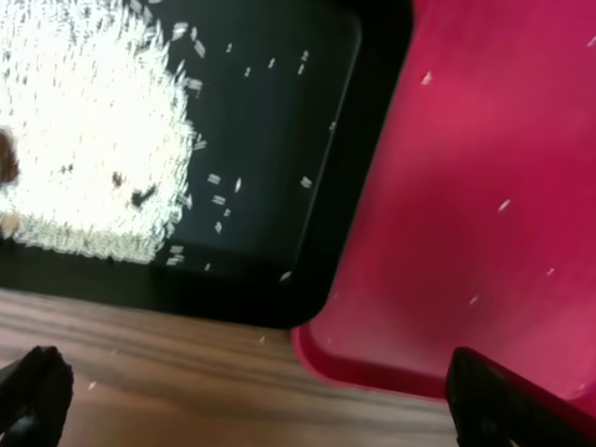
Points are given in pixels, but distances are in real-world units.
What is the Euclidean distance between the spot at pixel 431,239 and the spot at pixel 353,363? 4 in.
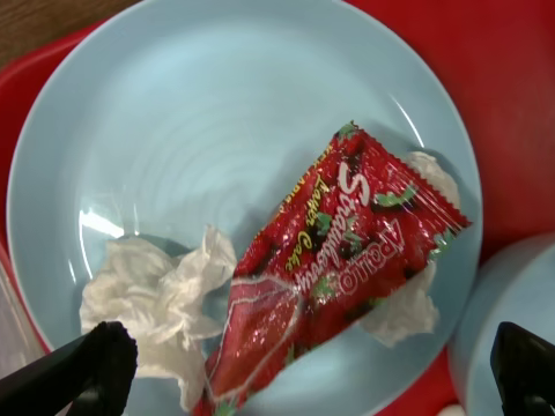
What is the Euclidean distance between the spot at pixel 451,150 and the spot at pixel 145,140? 5 in.
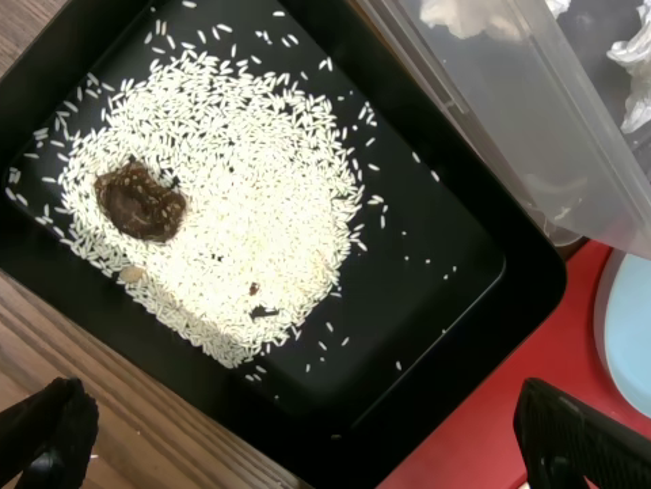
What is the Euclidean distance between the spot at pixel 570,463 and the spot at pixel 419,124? 7 in.
